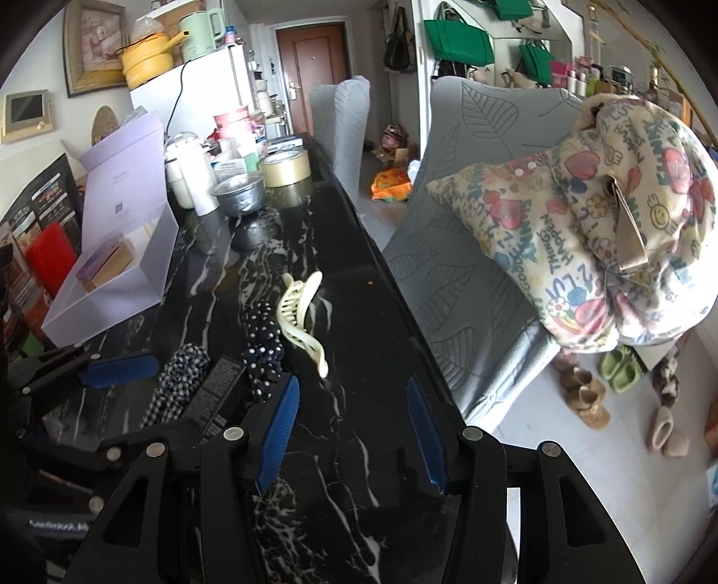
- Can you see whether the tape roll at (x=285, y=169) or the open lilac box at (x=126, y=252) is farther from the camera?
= tape roll
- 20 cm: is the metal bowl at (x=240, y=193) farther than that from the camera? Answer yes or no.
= Yes
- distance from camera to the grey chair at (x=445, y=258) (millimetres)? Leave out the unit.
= 398
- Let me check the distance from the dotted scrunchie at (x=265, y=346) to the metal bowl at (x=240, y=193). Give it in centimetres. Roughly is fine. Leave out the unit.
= 28
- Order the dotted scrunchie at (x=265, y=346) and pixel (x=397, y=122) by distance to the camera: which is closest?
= dotted scrunchie at (x=265, y=346)
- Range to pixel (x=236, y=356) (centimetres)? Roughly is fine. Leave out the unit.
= 21
